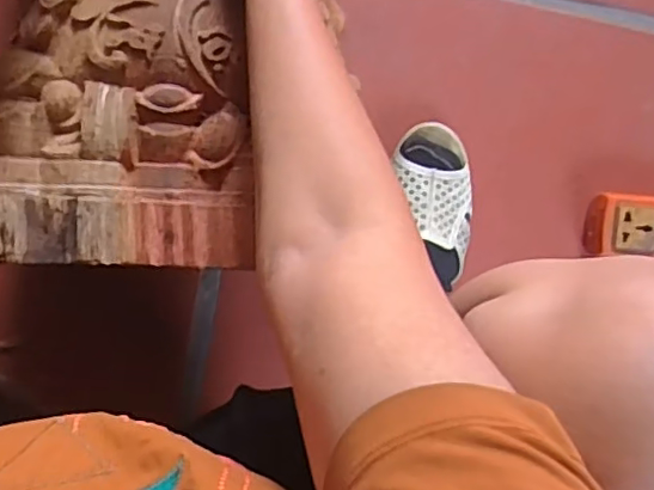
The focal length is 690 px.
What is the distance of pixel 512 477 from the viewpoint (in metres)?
0.21

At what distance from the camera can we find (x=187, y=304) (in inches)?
25.98

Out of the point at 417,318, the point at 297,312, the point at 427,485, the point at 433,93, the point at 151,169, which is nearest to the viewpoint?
the point at 427,485

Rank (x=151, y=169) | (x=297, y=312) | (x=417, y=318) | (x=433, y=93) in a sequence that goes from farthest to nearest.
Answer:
(x=433, y=93) > (x=151, y=169) > (x=297, y=312) > (x=417, y=318)

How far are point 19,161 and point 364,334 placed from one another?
0.29 metres

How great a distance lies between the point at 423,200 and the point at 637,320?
399 millimetres

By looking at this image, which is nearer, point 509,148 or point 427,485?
point 427,485

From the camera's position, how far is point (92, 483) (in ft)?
1.09

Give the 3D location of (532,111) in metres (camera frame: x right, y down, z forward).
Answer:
(0.204, -0.132, 0.695)

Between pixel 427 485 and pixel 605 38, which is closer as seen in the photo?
pixel 427 485

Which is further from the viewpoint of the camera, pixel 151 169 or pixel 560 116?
pixel 560 116

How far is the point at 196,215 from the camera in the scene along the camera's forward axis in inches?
17.12

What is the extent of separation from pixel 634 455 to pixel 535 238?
0.49 metres

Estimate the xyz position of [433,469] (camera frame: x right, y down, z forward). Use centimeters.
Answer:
(3.3, 7.0, 21.4)

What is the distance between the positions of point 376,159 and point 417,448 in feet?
0.49

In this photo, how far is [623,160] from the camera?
71.1cm

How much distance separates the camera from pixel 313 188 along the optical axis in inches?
12.52

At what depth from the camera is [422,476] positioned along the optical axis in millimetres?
213

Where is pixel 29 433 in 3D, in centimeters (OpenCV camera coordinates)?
(-15.9, 10.1, 36.1)

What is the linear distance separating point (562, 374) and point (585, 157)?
0.51 m

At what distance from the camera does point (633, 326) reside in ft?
0.78

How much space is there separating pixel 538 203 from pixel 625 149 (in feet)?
0.35

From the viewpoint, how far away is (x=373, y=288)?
0.27 m
